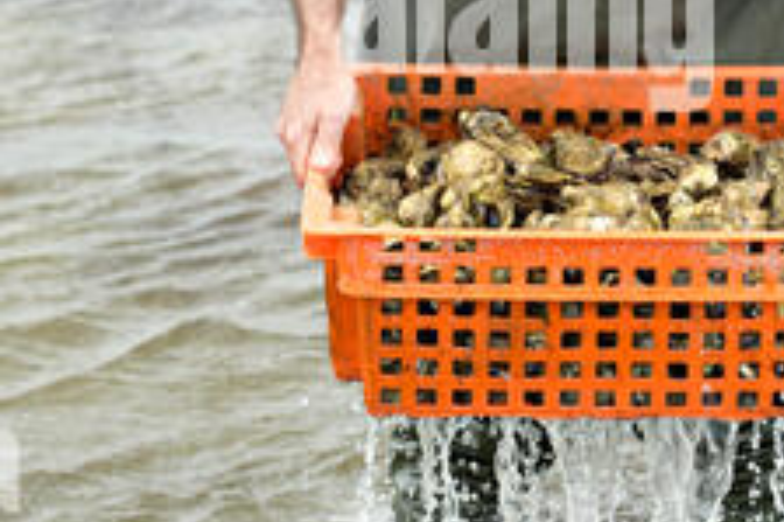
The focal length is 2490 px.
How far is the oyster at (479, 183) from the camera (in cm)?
381.4
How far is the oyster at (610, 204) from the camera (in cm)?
379.7
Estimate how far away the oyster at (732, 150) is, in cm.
401.2
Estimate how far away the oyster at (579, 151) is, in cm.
398.2
